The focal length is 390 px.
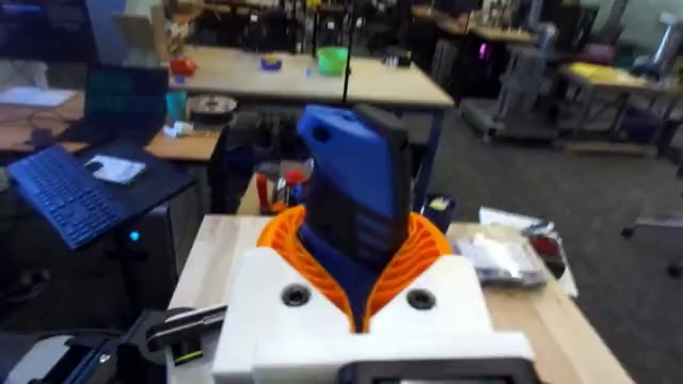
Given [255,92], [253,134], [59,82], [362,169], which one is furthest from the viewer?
[253,134]

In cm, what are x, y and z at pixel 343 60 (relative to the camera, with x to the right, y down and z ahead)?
(-2.0, -79.3, 245.1)

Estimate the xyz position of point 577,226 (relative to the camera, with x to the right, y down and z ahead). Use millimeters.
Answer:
(1580, 276, 2660)

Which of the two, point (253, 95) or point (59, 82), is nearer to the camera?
point (59, 82)

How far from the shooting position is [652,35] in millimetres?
4016

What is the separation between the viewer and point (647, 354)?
1.780 metres

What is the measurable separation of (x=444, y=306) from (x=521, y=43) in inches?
184.13

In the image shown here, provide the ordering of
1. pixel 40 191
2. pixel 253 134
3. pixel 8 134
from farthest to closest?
pixel 253 134, pixel 8 134, pixel 40 191

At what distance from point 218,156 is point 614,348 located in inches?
76.89

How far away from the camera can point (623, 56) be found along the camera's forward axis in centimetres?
415.8

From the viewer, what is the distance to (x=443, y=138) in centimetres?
382.8

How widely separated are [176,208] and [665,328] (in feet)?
7.682

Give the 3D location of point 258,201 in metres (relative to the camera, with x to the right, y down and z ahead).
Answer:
(-0.242, 0.041, 1.080)

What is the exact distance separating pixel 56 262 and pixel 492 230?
197.6 centimetres

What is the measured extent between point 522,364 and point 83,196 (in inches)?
38.93

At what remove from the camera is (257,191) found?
1082 millimetres

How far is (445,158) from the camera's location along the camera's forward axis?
3.410m

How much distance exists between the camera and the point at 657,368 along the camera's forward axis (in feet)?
5.648

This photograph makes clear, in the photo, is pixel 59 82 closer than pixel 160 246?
No

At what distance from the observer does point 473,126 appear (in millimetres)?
4176

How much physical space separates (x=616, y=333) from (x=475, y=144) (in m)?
2.175

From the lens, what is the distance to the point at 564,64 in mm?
4015

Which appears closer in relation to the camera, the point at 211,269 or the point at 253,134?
the point at 211,269
